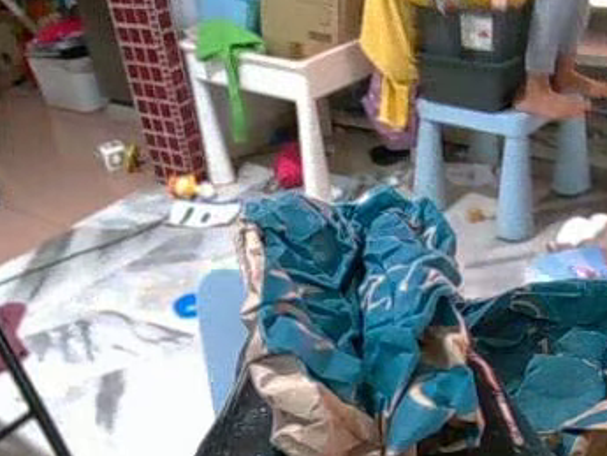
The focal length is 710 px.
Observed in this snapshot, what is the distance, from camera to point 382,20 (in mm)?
1503

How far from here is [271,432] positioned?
6.2cm

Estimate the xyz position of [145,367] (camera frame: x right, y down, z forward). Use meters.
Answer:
(-0.304, 0.267, 1.340)

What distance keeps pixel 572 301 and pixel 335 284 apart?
6.2 cm

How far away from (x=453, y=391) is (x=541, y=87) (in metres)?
1.467

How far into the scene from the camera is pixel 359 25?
1.644 metres

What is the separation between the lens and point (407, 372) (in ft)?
0.215

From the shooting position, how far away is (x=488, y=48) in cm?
142.3

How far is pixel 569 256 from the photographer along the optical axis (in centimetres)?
94.1

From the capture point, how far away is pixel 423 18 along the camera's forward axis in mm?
1496

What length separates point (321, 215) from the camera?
101 mm

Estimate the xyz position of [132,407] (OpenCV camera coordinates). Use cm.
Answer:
(-30.7, 32.1, 124.5)

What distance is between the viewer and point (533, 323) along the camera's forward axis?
127mm

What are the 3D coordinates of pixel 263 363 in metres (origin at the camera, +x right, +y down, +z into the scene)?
(-0.004, 0.013, 0.069)
